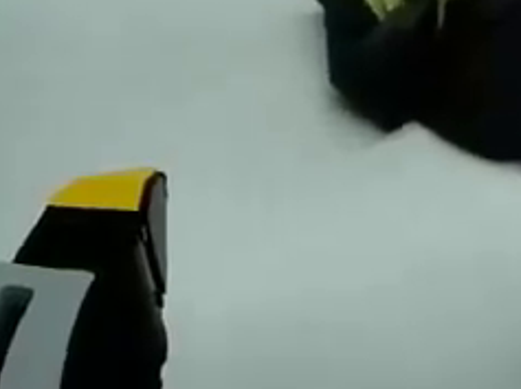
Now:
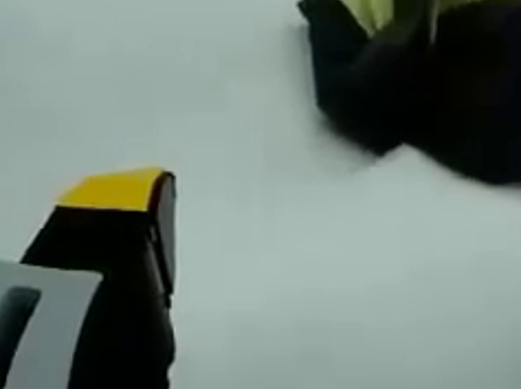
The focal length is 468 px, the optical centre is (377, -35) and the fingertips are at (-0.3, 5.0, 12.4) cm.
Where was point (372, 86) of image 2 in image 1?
[382, 68]
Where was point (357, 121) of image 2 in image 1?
[368, 98]
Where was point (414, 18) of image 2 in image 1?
[422, 3]
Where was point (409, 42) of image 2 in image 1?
[417, 26]
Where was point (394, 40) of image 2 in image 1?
[403, 24]
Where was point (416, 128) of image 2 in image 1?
[424, 108]
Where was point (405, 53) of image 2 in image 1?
[413, 37]
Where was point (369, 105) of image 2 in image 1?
[380, 85]
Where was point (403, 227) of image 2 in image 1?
[410, 202]
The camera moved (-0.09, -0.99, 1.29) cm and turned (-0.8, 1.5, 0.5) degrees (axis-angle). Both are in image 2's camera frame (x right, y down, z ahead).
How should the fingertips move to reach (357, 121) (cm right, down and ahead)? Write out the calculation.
In image 1: (368, 98)
Lens distortion: too large to triangulate
Estimated depth ≈ 21.3 cm
Right of the camera ≈ -1.0 cm
Down from the camera ≈ 7.4 cm
Offset = (right, down, depth) − fingertips = (-1.0, 7.4, 21.3) − (-0.3, 5.0, 12.4) = (-0.7, 2.4, 8.9) cm
Would the fingertips close on that exact spot? no
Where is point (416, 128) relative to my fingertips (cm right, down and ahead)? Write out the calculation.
In image 1: (424, 108)
Lens distortion: small
Without the rotation = (424, 108) rotated by (0.8, -1.5, -0.5) degrees = (413, 100)
Disparity in y = 100 − 128 = -28 px
Pixels from centre = 100 − (-35) = 135 px
Depth = (focal length × move down − pixels from centre × move ahead) / disparity = (468 × (-0.99) − 135 × 1.29) / (-28) = (-463.32 − 174.15) / (-28) = -637.47 / (-28) = 22.8 cm
Right of the camera ≈ 2.0 cm
Down from the camera ≈ 8.3 cm
Offset = (right, down, depth) − fingertips = (2.0, 8.3, 22.8) − (-0.3, 5.0, 12.4) = (2.3, 3.3, 10.4) cm
Would the fingertips close on that exact spot? no
